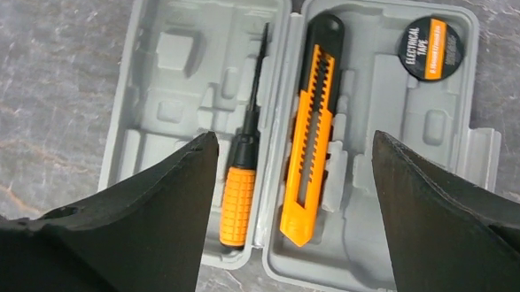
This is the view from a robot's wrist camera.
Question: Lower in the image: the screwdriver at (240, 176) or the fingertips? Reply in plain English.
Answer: The screwdriver at (240, 176) is lower in the image.

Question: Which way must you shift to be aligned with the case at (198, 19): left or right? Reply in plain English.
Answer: That's left.

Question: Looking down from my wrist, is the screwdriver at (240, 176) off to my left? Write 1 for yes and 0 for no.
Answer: 1

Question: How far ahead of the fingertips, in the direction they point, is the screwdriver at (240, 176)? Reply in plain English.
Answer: Estimated 43 mm.

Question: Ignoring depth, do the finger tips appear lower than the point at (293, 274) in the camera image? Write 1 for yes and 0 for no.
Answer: 0.

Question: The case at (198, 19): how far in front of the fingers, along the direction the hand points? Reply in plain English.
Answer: 156 mm ahead.

